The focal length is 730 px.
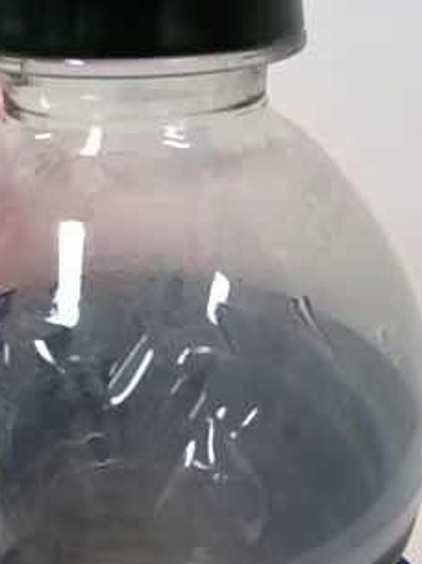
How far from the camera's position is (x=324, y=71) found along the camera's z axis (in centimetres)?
30.8

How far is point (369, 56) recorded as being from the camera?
304mm

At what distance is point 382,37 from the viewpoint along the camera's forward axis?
0.986 ft

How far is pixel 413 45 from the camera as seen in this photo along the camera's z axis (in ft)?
0.984

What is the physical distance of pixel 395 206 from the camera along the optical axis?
1.085 ft

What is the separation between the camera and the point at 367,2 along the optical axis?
295mm
